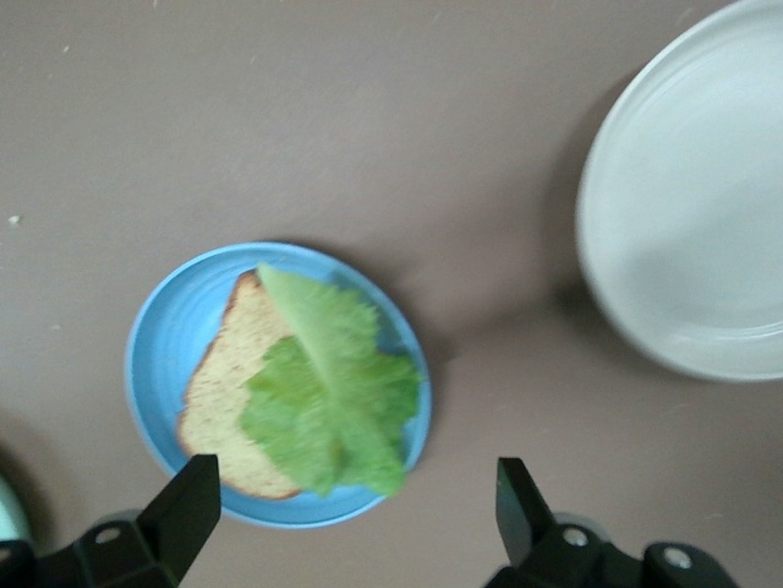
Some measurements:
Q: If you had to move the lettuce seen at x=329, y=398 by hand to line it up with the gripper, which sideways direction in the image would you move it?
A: Right
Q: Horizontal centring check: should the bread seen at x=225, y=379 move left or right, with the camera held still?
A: Right
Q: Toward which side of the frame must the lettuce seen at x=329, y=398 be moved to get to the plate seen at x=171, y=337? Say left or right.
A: Left
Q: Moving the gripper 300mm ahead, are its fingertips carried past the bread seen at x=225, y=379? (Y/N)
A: Y
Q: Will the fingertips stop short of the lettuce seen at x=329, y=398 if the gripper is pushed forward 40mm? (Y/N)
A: Y
